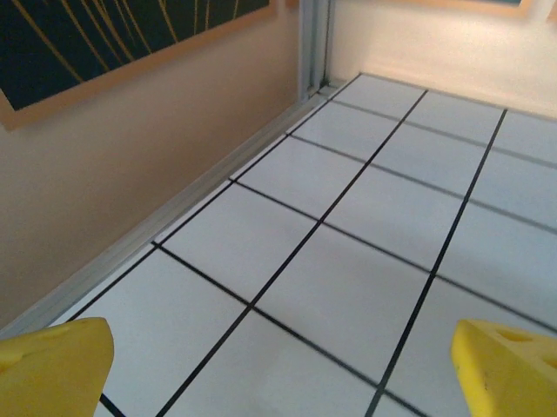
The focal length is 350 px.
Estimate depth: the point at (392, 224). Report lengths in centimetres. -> 29.9 centimetres or so.
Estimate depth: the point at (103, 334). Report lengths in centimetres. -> 9.0 centimetres or so.
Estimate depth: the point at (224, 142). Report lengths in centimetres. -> 42.0 centimetres or so.
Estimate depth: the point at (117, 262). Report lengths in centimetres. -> 28.9 centimetres or so.
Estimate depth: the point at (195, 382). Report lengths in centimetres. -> 21.1 centimetres or so.
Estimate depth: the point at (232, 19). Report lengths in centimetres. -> 37.2 centimetres or so.
